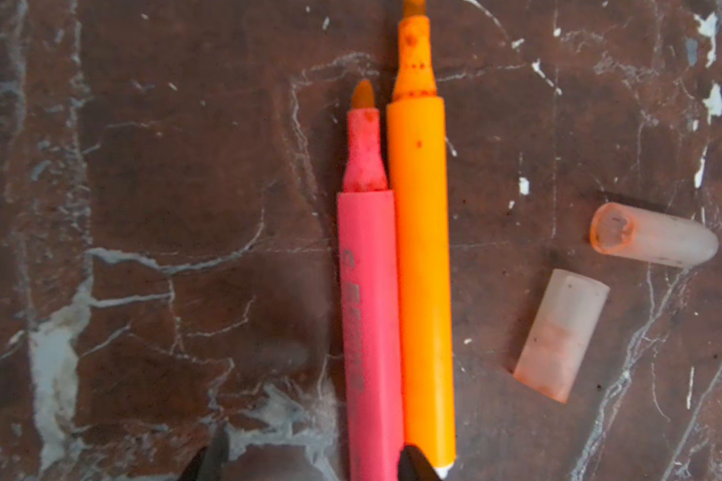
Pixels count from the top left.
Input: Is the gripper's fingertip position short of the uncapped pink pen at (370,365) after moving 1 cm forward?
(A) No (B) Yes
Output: (B)
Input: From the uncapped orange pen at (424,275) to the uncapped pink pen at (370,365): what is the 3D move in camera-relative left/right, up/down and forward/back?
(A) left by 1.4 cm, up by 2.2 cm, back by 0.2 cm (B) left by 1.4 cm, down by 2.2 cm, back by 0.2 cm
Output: (B)
